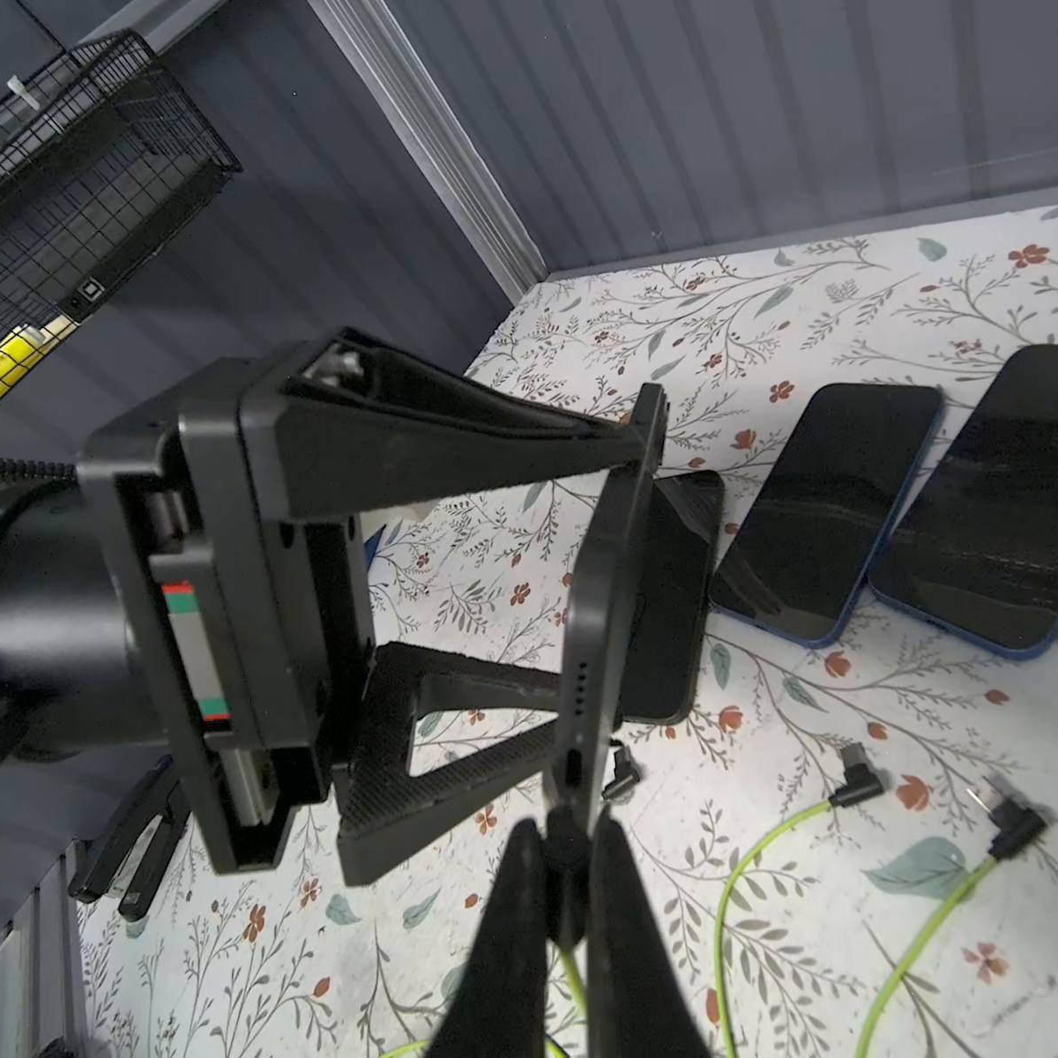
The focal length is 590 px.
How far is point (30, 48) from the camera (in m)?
0.45
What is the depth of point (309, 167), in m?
0.60
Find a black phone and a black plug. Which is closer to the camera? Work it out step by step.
Black phone: at (686, 504), depth ≈ 36.0 cm
Black plug: at (862, 780), depth ≈ 23.0 cm
Comparison: 23.0 < 36.0
Answer: black plug
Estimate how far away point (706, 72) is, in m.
0.45
